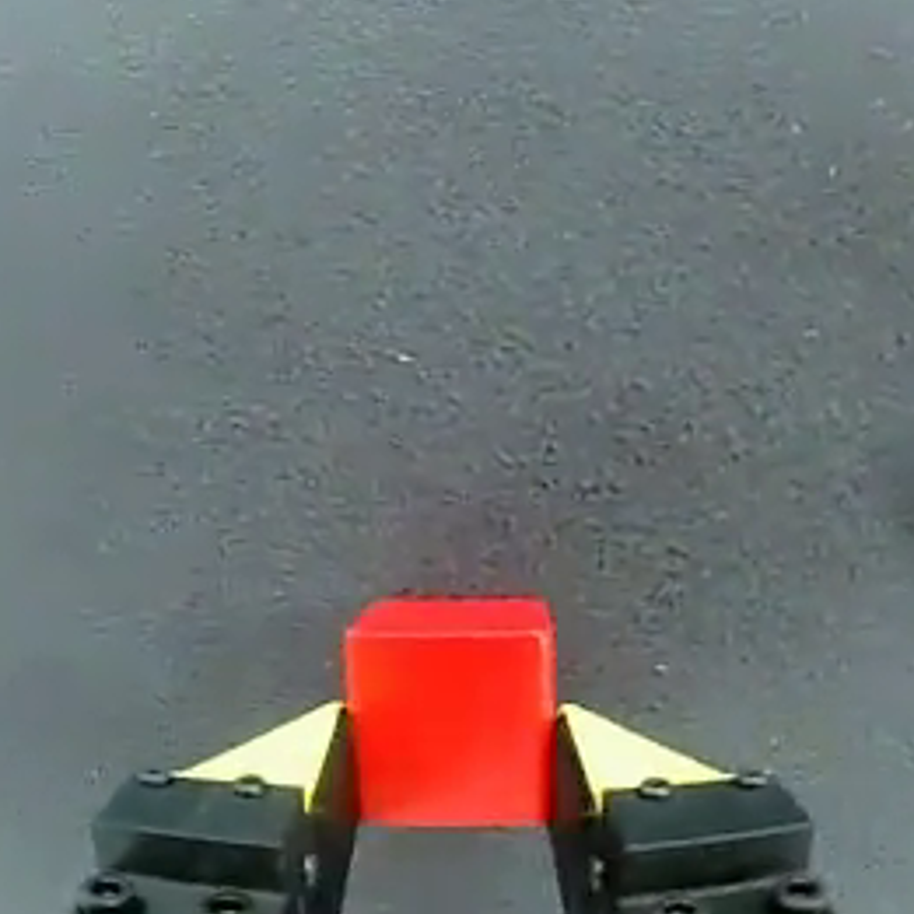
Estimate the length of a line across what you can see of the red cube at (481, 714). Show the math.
Actual size ≈ 2.8 cm
Opposite edges: (351, 714), (555, 714)
Size in pixels = 555 - 351 = 204 px
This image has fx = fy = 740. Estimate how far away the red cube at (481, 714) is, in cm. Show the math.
Depth = focal length × actual size / size in pixels = 740 × 2.8 / 204 = 10.2 cm
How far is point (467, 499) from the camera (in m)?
0.130
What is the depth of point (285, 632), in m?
0.131
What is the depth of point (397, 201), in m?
0.135
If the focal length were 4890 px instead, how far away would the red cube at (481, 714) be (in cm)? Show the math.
Depth = focal length × actual size / size in pixels = 4890 × 2.8 / 204 = 67.1 cm
